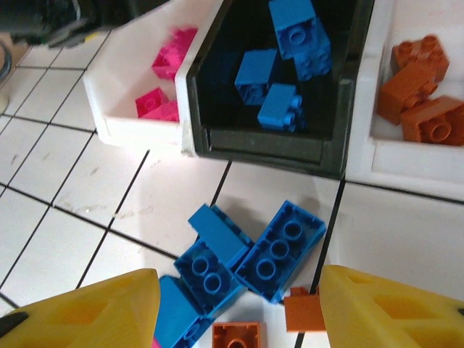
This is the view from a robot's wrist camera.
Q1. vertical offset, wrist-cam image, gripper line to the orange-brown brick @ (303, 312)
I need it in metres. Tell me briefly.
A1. Looks like 0.070m down.

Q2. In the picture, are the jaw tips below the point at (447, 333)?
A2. No.

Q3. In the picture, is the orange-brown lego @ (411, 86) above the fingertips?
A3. Yes.

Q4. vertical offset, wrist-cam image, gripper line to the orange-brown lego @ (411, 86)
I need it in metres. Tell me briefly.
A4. Looks like 0.041m up.

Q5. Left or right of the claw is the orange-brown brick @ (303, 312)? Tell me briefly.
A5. Hmm, right.

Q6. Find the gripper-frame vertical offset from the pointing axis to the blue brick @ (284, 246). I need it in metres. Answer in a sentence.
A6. Move the gripper 0.058m down.

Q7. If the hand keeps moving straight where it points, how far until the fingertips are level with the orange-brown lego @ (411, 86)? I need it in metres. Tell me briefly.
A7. About 0.137m.

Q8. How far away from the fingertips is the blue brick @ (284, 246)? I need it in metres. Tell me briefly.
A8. Something like 0.109m.

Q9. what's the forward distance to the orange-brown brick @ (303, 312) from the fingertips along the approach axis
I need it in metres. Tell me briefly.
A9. Something like 0.044m.

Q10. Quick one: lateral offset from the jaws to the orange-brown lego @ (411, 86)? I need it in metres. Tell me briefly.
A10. Roughly 0.122m to the right.

